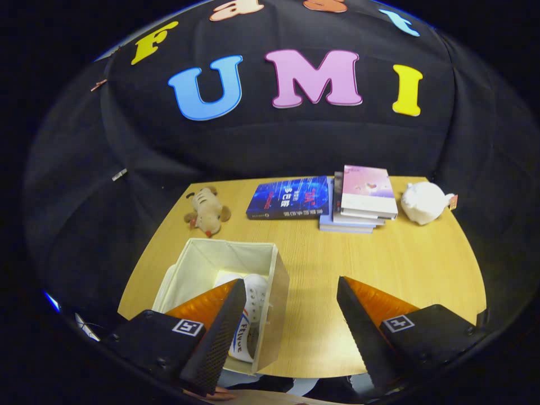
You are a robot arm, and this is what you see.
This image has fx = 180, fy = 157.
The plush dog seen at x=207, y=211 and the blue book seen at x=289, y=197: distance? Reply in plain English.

About 28.8 centimetres.

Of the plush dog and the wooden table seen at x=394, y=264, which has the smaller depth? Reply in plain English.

The wooden table is the nearer one.

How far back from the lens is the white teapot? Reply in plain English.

Around 45.7 centimetres.

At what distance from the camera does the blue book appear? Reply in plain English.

That's 59.7 centimetres.

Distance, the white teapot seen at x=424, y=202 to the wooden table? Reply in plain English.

Somewhere around 23.5 centimetres.

